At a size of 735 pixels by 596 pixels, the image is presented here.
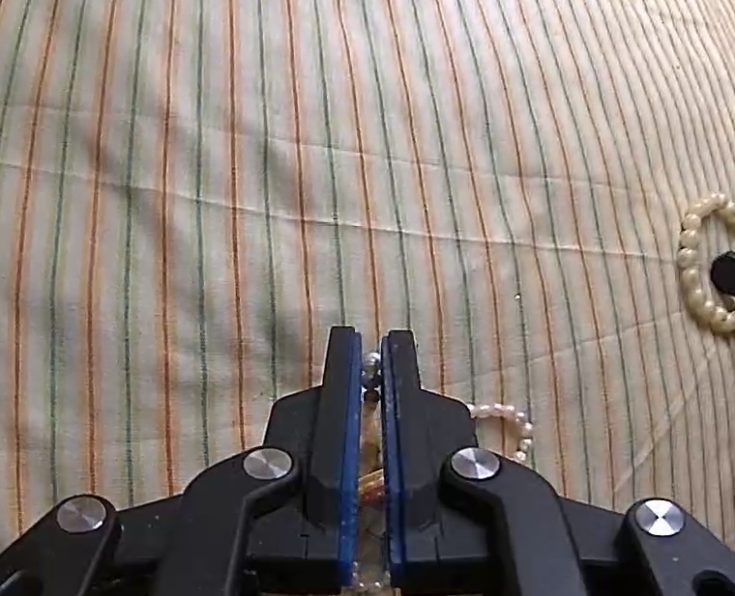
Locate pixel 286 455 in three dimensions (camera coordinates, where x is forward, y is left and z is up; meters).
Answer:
(0.081, 0.011, -0.022)

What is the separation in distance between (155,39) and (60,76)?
3.0cm

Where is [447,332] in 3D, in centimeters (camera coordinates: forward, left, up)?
(16.5, -2.2, -1.0)

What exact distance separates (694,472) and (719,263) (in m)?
0.082

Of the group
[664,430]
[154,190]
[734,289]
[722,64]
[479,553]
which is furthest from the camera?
[722,64]

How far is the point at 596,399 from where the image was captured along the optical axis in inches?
6.97

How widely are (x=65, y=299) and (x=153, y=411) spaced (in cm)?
3.4

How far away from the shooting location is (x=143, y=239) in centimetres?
14.0

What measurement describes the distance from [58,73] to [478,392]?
14.6 centimetres

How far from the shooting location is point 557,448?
170mm

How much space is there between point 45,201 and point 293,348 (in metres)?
0.072

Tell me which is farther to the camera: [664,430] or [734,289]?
[734,289]

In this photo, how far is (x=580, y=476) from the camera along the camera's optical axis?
0.170 metres

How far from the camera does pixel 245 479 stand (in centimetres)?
7.5

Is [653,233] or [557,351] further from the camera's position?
[653,233]

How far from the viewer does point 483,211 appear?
178 mm

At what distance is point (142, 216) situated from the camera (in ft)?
0.461

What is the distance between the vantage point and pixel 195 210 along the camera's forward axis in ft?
0.479

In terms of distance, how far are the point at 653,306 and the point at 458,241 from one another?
0.079 meters

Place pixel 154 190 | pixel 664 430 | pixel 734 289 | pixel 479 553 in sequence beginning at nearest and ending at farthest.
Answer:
pixel 479 553 → pixel 154 190 → pixel 664 430 → pixel 734 289

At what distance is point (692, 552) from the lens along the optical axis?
0.191ft

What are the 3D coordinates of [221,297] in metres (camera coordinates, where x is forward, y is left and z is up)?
(0.144, 0.036, 0.000)

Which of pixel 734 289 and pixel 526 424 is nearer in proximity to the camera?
pixel 526 424
